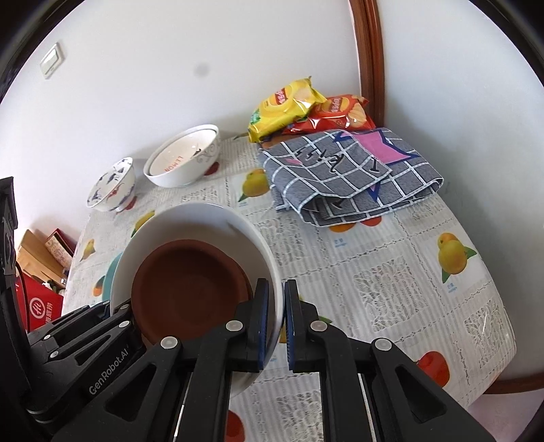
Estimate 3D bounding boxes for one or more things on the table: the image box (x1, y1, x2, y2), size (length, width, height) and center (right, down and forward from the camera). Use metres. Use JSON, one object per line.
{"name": "gray plaid folded cloth", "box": [259, 128, 443, 226], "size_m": [0.261, 0.169, 0.064], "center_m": [0.120, -0.085, 0.306]}

